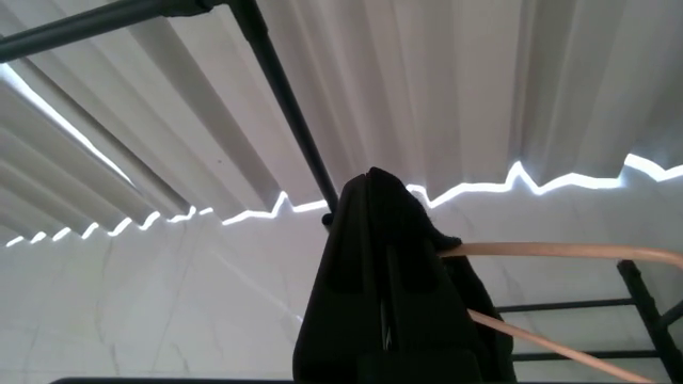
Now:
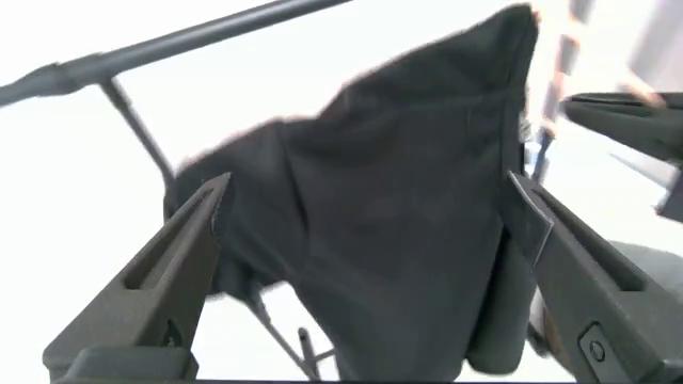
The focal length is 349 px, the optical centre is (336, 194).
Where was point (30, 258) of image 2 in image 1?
[175, 153]
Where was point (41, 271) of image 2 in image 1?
[182, 165]
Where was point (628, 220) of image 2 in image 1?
out of view
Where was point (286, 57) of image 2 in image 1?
out of view
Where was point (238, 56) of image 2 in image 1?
out of view
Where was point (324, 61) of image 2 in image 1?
out of view
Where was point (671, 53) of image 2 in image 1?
out of view
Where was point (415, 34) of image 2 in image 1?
out of view
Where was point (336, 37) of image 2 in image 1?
out of view
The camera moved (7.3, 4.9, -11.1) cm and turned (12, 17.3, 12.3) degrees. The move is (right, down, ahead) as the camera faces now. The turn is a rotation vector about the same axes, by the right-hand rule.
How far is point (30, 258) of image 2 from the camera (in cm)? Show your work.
In image 1: (175, 153)
Lens distortion: small
Corrected for the turn = (175, 153) rotated by (-12, -17.3, -12.3) degrees = (21, 282)
Disparity in y = 282 - 258 = 24 px
Pixels from centre = 282 - 194 = 88 px
Depth = (focal length * move down - pixels from centre * move ahead) / disparity = (349 * 4.9 - 88 * (-11.1)) / 24 = (1710.1 - (-976.8)) / 24 = 2686.9 / 24 = 112.0 cm
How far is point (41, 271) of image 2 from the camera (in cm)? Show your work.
In image 1: (182, 165)
Lens distortion: small
Corrected for the turn = (182, 165) rotated by (-12, -17.3, -12.3) degrees = (33, 295)
Disparity in y = 295 - 271 = 24 px
Pixels from centre = 295 - 194 = 101 px
Depth = (focal length * move down - pixels from centre * move ahead) / disparity = (349 * 4.9 - 101 * (-11.1)) / 24 = (1710.1 - (-1121.1)) / 24 = 2831.2 / 24 = 118.0 cm
